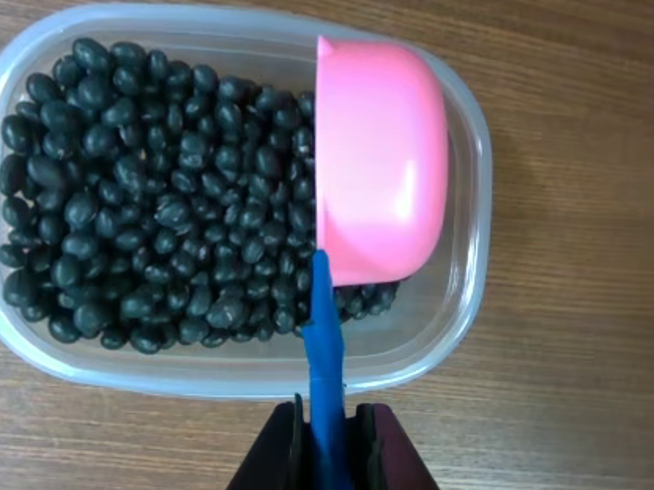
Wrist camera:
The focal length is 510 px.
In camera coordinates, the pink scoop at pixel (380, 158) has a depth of 134 mm.
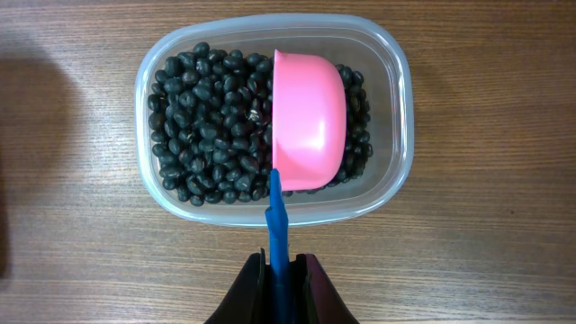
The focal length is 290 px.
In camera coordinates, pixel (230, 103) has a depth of 178 mm.
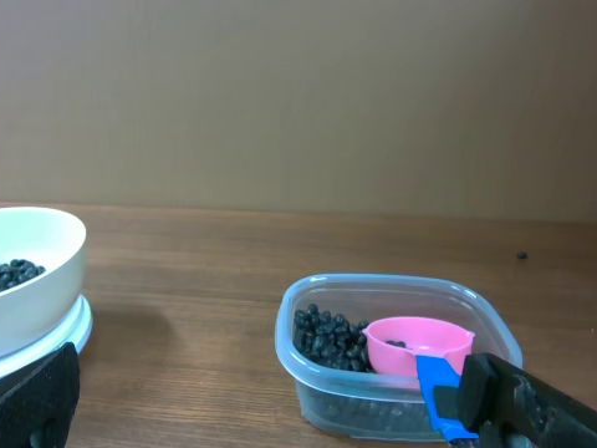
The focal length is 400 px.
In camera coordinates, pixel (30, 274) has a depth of 351 mm.
